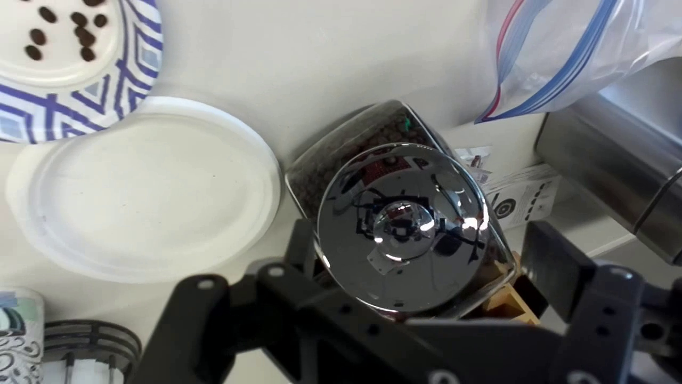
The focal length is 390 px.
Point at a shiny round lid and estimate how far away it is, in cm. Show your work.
Pixel: (406, 236)
Opposite edges: (329, 186), (477, 269)
Size in the image = √((477 - 329)² + (269 - 186)²) = 170 px
Actual size ≈ 12.6 cm
Depth = focal length · actual size / size in the image = 390 · 12.6 / 170 = 28.9 cm
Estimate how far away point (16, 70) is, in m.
0.265
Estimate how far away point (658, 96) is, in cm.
47.1
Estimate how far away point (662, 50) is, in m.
0.334
